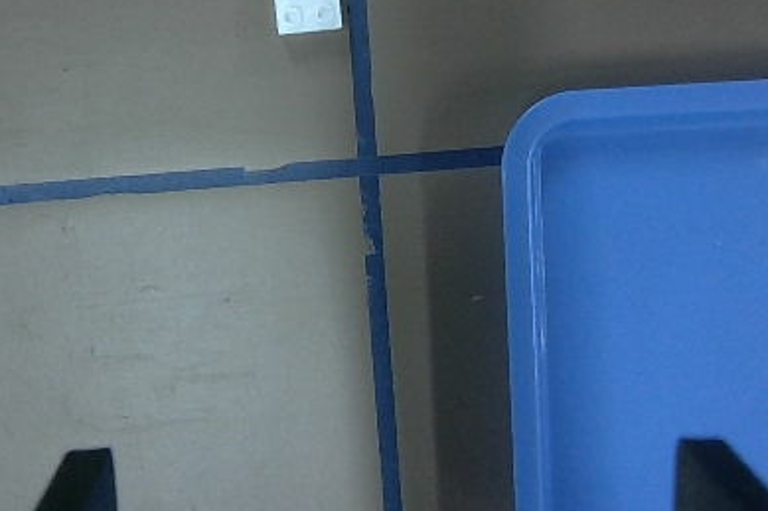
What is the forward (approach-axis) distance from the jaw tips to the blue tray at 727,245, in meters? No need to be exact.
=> Something like 0.31 m.
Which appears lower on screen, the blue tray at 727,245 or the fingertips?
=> In the picture, the fingertips appear lower than the blue tray at 727,245.
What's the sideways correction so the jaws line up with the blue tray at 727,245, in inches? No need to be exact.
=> About 8 in to the right, I think.
